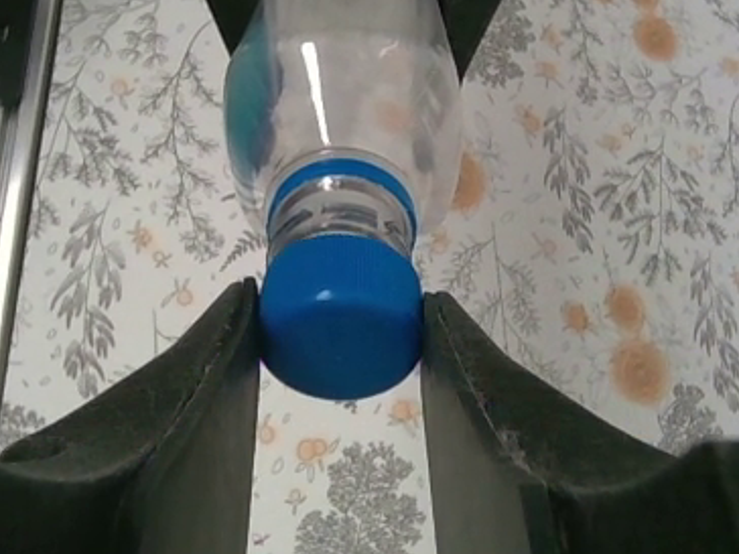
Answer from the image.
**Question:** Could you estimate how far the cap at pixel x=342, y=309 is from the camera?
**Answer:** 13.6 cm.

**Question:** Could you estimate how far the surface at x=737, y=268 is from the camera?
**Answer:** 56.9 cm.

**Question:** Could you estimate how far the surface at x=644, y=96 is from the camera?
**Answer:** 58.6 cm.

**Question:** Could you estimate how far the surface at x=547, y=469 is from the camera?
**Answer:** 7.1 cm.

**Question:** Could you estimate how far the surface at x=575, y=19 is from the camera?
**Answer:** 58.9 cm.

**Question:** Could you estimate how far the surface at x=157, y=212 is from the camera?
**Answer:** 46.3 cm.

